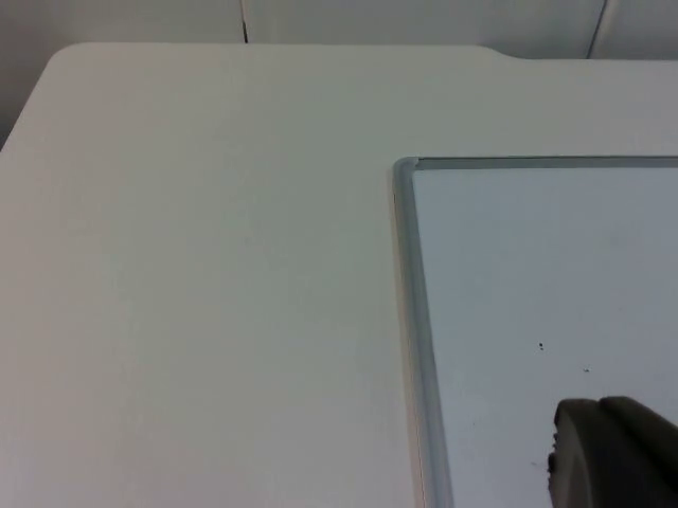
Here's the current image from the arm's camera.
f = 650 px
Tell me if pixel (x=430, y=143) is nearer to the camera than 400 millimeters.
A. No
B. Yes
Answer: A.
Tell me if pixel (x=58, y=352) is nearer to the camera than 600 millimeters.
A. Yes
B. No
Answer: A.
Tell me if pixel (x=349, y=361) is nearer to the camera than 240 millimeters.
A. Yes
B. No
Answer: B.
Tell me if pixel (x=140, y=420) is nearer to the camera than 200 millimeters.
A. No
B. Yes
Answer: A.
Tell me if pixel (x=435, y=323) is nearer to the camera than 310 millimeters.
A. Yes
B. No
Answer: B.
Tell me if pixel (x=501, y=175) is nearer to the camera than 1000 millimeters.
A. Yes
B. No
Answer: A.
